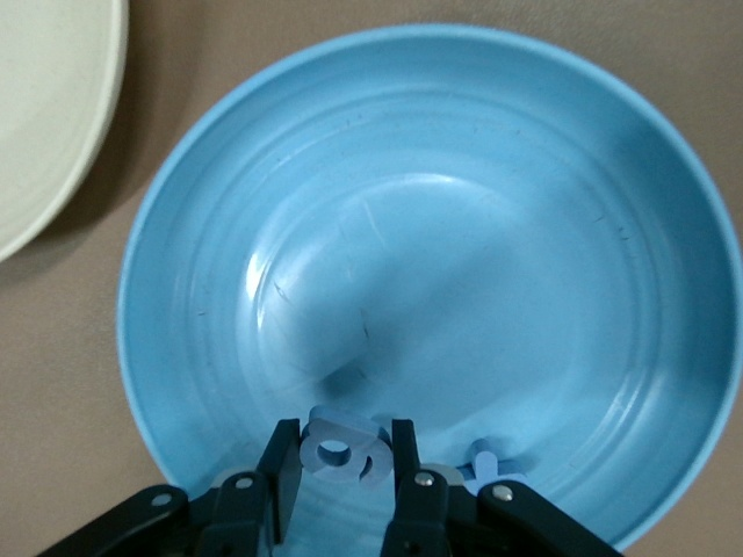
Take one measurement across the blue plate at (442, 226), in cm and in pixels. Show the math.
Actual span ≈ 14.0 cm
Opposite edges: (417, 430), (467, 27)
Span in pixels = √((467 − 417)² + (430 − 27)²) = 406 px
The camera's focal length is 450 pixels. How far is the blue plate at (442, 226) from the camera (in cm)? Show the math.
Depth = focal length × actual span / span in pixels = 450 × 14.0 / 406 = 15.5 cm
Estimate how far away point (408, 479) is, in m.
0.116
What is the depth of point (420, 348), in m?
0.171
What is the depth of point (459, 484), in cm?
12.5
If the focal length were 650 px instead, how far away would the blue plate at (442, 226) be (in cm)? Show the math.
Depth = focal length × actual span / span in pixels = 650 × 14.0 / 406 = 22.4 cm
